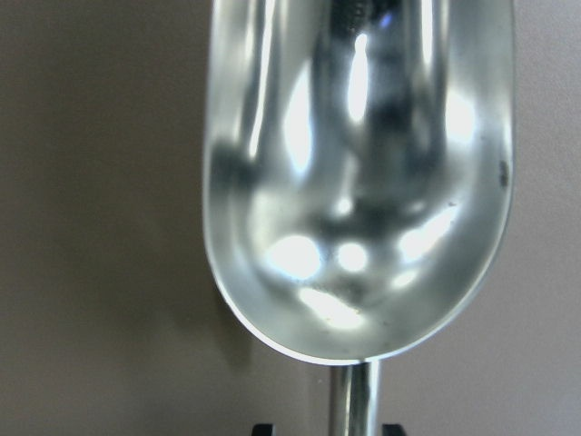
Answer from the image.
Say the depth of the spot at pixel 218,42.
13.0 centimetres
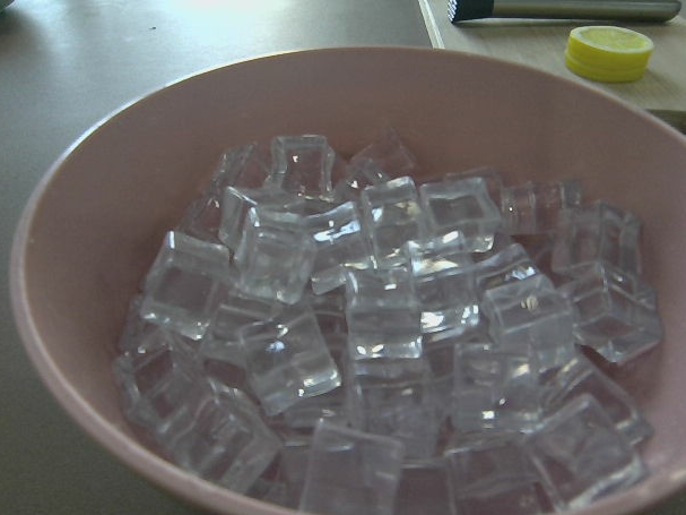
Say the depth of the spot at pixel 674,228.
17.3 centimetres
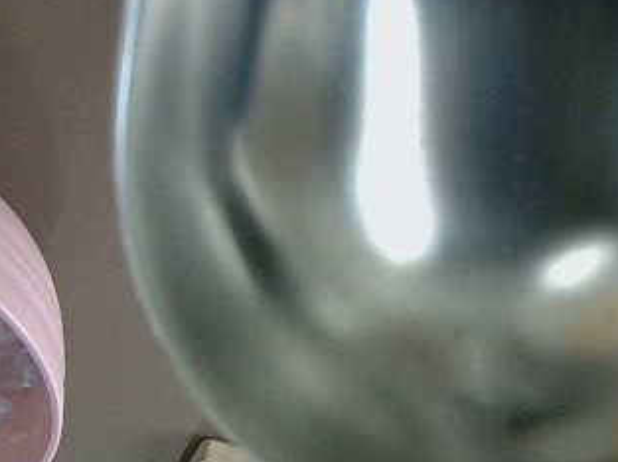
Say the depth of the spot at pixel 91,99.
38.8 centimetres
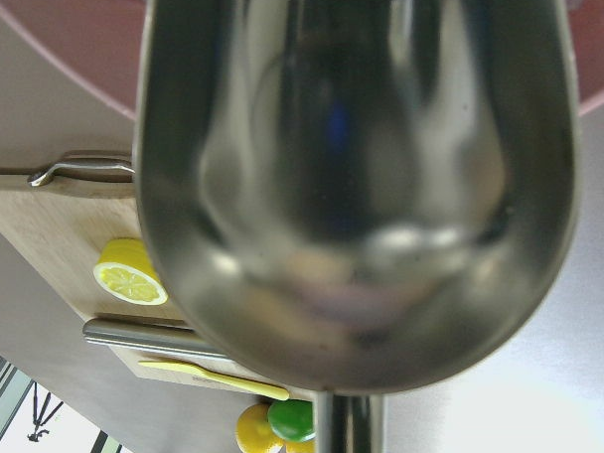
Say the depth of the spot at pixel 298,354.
11.4 centimetres
